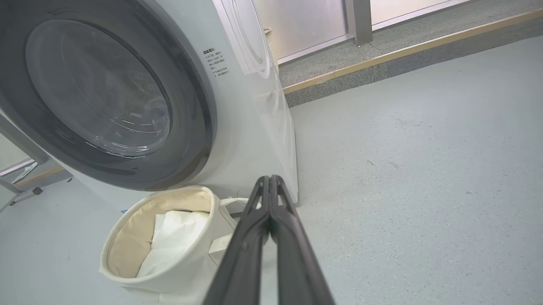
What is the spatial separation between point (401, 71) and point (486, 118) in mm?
463

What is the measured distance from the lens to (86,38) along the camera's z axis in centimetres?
37.8

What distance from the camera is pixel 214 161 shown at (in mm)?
520

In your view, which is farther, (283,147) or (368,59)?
(368,59)

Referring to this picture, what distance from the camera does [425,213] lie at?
48.9 cm

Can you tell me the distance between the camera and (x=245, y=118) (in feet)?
1.44

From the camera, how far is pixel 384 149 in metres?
0.69

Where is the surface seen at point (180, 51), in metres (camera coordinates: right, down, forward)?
(-0.141, -0.160, 0.329)

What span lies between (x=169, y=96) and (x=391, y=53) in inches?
39.81

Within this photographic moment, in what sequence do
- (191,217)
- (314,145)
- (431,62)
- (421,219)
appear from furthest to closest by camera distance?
(431,62), (314,145), (191,217), (421,219)

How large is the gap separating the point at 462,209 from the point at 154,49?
714mm

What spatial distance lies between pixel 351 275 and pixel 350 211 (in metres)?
0.17

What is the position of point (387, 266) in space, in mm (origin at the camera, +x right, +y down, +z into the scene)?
(254, 248, 435)

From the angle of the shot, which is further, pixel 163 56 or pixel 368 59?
pixel 368 59

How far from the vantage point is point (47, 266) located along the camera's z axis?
2.788ft

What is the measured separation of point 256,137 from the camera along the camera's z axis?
46.8 cm

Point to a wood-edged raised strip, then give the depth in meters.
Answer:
(403, 51), 0.941 meters

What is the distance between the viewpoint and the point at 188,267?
1.295 ft
